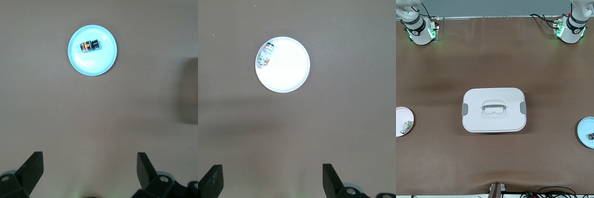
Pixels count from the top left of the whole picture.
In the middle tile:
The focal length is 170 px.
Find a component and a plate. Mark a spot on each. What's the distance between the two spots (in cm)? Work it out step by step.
Component: pixel (265, 55), depth ~ 54.4 cm
Plate: pixel (287, 72), depth ~ 58.9 cm
Gap across the image ~ 8.6 cm
Depth gap = 58.9 - 54.4 = 4.5 cm
Total distance = sqrt(gap across the image**2 + depth gap**2) = sqrt(8.6**2 + 4.5**2) = 9.7 cm
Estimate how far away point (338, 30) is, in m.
0.56
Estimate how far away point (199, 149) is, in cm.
64.3
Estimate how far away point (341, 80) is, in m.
0.60
